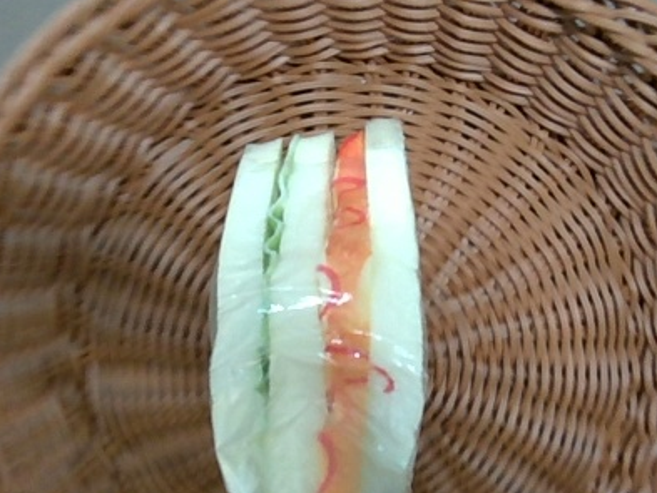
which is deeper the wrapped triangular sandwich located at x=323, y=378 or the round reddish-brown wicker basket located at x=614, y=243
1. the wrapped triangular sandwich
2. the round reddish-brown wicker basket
2. the round reddish-brown wicker basket

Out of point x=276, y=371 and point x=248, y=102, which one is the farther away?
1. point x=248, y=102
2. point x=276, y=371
1. point x=248, y=102

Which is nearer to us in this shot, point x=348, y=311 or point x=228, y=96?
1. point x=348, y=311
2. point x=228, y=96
1. point x=348, y=311

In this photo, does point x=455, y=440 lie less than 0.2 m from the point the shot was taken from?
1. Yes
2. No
2. No

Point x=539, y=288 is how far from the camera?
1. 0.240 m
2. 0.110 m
1. 0.240 m

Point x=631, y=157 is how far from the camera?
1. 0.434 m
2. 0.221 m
2. 0.221 m

